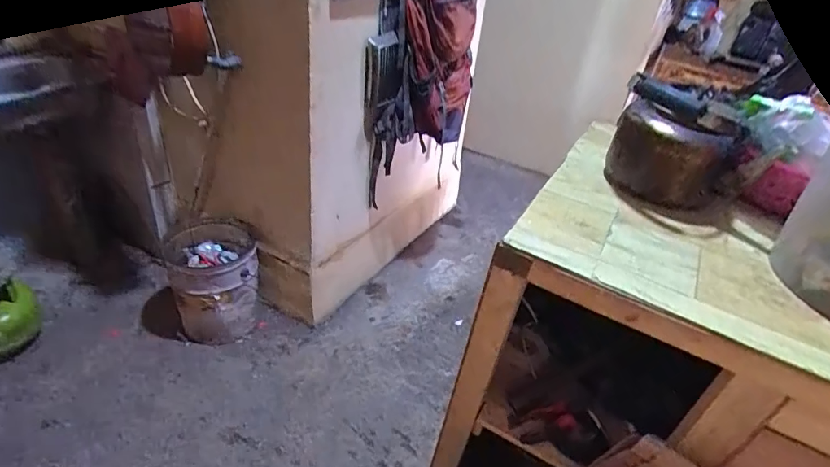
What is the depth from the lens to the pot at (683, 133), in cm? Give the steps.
Edge pixels: (618, 120), (764, 172)
Real span parallel to the image plane ~ 22.4 cm
Apparent span = sqrt((764 - 618)**2 + (172 - 120)**2) = 155 px
Focal length ~ 470 px
Distance = focal length * real span / apparent span = 470 * 22.4 / 155 = 67.9 cm
